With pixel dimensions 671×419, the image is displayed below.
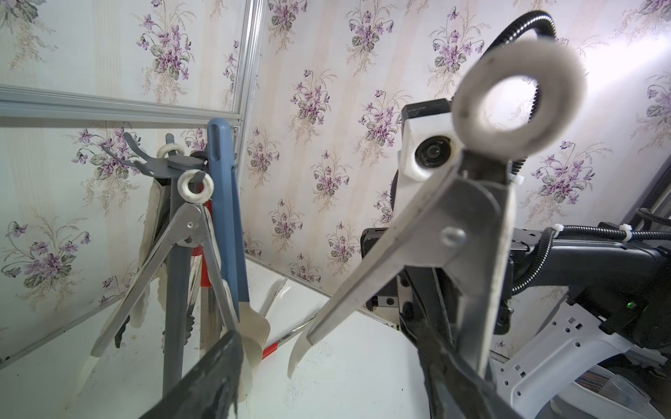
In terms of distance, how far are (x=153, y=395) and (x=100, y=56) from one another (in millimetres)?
540

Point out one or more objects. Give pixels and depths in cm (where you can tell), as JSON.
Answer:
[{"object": "white ring", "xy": [182, 187]}, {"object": "blue-handled utensil", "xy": [223, 203], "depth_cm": 19.4}]

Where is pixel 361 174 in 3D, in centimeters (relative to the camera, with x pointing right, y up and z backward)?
(9.0, 8.8, -70.1)

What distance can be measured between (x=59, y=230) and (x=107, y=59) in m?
0.294

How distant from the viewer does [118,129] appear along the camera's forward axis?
0.457 metres

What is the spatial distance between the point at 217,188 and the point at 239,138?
2.046 ft

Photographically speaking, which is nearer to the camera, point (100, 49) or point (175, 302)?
point (175, 302)

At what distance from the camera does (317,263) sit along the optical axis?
2.656ft

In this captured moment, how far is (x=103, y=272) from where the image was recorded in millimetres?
508

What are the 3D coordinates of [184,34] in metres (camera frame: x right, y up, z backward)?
(-0.321, 0.354, -0.514)

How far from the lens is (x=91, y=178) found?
43.9cm

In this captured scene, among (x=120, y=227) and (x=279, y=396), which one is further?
(x=120, y=227)

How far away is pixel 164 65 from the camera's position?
0.495 metres

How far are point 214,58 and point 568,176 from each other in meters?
0.914

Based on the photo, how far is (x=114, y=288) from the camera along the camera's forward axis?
540mm

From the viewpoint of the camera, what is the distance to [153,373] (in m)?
0.415

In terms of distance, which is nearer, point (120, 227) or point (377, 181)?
point (120, 227)

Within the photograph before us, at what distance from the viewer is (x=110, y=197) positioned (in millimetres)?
479
